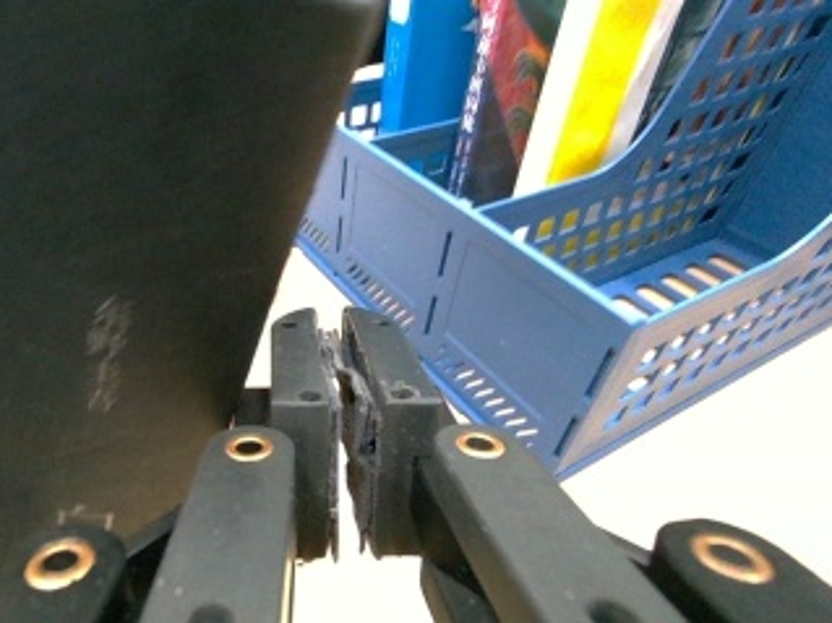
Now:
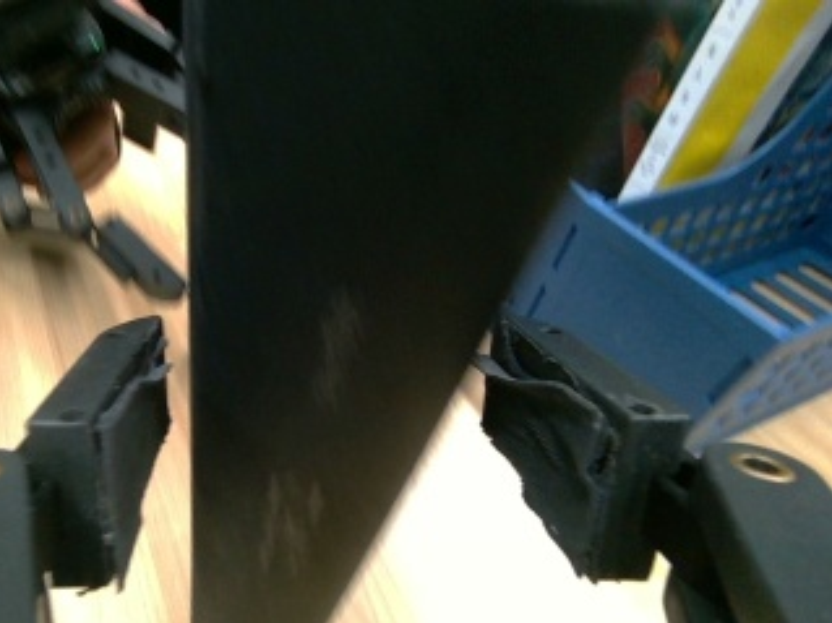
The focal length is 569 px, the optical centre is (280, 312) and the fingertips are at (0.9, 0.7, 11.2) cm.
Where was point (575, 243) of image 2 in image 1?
[452, 249]
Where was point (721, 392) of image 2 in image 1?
[593, 385]
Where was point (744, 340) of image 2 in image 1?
[607, 331]
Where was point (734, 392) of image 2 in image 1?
[604, 384]
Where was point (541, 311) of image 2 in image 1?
[436, 319]
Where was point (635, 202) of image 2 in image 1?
[508, 203]
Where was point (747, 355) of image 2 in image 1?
[610, 346]
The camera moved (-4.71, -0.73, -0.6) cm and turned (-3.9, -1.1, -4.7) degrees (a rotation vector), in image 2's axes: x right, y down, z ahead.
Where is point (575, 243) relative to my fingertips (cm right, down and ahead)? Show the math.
Same point in image 1: (452, 249)
Lens distortion: small
Without the rotation = (452, 249) rotated by (3.9, 1.1, 4.7) degrees = (472, 224)
Shift in x = 472 − 575 = -103 px
Pixels from centre = 472 − 280 = 192 px
Depth = (focal length × move right − pixels from centre × move ahead) / shift = (569 × (-4.71) − 192 × (-0.6)) / (-103) = (-2679.99 − (-115.2)) / (-103) = -2564.79 / (-103) = 24.9 cm
Right of the camera = (x − centre x) × depth / focal length = (575 − 280) × 24.9 / 569 = 12.9 cm
Down from the camera = (y − centre y) × depth / focal length = (243 − 312) × 24.9 / 569 = -3.0 cm
From the fingertips = (right, down, depth) − fingertips = (12.9, -3.0, 24.9) − (0.9, 0.7, 11.2) = (12.0, -3.7, 13.7) cm
If I closed now, would that point be between the fingertips? no
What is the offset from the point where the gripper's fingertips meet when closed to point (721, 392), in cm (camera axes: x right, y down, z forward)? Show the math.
Same point in image 1: (593, 385)
Lens distortion: small
Without the rotation = (593, 385) rotated by (3.9, 1.1, 4.7) degrees = (599, 372)
Shift in x = 599 − 721 = -122 px
Pixels from centre = 599 − 280 = 319 px
Depth = (focal length × move right − pixels from centre × move ahead) / shift = (569 × (-4.71) − 319 × (-0.6)) / (-122) = (-2679.99 − (-191.4)) / (-122) = -2488.59 / (-122) = 20.4 cm
Right of the camera ≈ 16.0 cm
Down from the camera ≈ 2.9 cm
From the fingertips = (right, down, depth) − fingertips = (16.0, 2.9, 20.4) − (0.9, 0.7, 11.2) = (15.1, 2.2, 9.2) cm
If I closed now, would that point be between the fingertips? no
